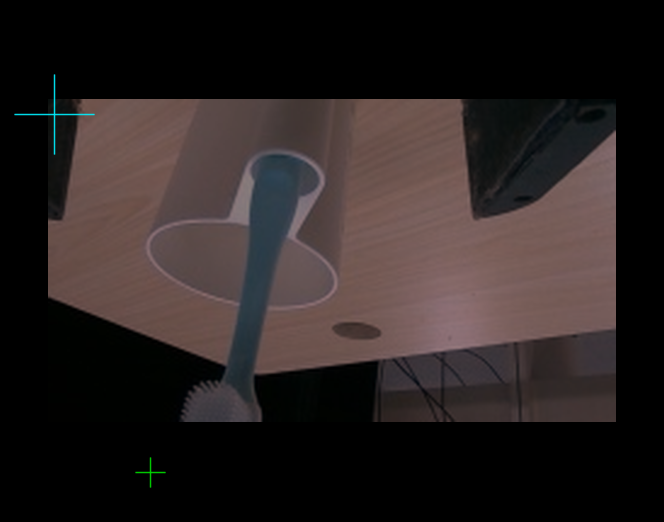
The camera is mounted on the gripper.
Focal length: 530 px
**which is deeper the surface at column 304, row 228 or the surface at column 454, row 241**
surface at column 454, row 241

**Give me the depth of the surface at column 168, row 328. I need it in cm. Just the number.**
59.2

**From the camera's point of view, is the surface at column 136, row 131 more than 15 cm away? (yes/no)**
yes

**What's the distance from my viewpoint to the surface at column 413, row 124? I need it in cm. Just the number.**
26.1

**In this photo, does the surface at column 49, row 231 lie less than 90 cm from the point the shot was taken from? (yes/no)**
yes

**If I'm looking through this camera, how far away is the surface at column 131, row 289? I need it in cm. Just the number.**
50.1

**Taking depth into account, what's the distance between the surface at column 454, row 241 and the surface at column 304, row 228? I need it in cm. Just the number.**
20.1

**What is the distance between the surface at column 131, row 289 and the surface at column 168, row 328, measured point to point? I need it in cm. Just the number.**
10.4

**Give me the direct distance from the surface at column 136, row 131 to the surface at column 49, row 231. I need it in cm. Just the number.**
17.8

